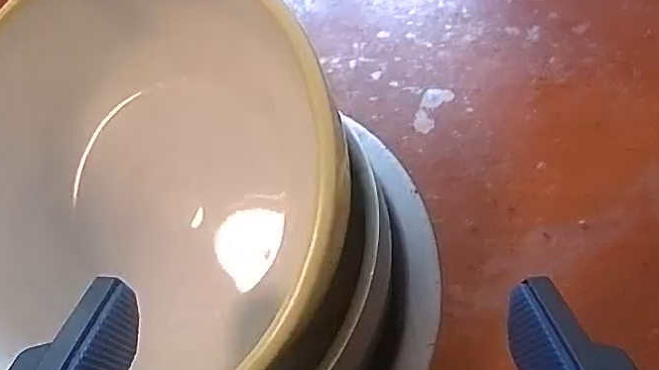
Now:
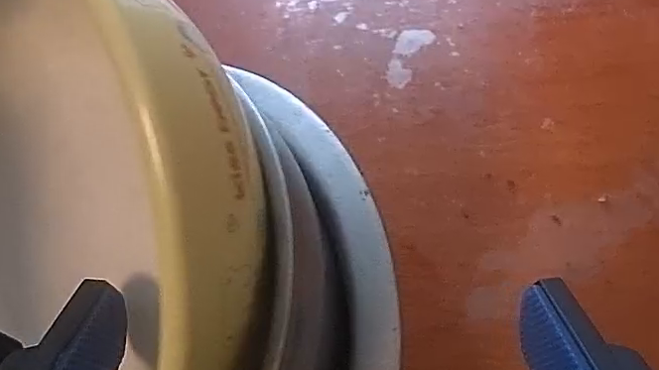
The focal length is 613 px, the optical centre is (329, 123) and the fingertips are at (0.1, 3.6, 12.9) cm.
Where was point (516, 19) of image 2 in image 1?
[519, 85]
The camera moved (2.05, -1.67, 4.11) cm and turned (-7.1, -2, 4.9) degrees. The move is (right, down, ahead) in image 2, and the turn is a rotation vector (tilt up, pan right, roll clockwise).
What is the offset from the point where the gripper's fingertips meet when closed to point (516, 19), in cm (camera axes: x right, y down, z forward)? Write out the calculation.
Same point in image 1: (519, 85)
Lens distortion: too large to triangulate
Depth ≈ 17.4 cm
Right of the camera ≈ 5.5 cm
Down from the camera ≈ -3.1 cm
From the fingertips = (right, down, depth) - fingertips = (5.5, -3.1, 17.4) - (0.1, 3.6, 12.9) = (5.4, -6.7, 4.5) cm
Between the fingers? no
